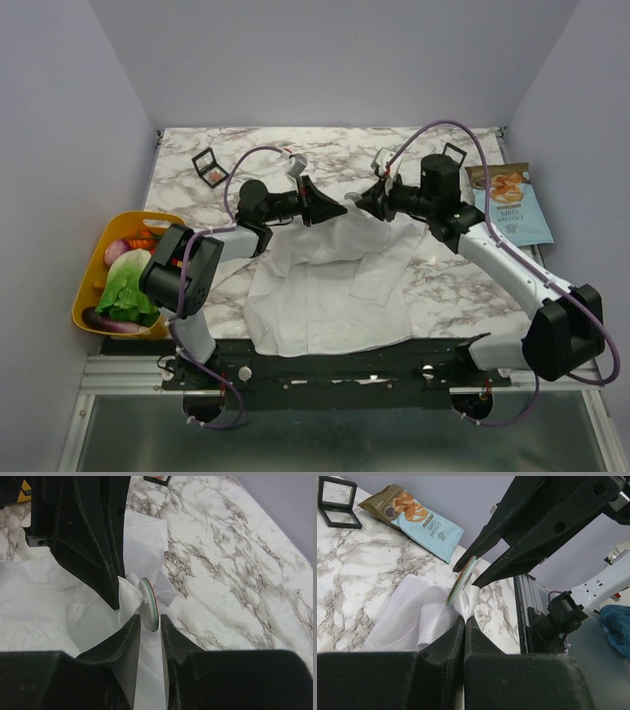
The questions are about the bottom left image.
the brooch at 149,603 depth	6 inches
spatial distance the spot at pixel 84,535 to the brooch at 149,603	3 inches
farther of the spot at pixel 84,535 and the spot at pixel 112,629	the spot at pixel 112,629
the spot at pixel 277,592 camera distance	17 inches
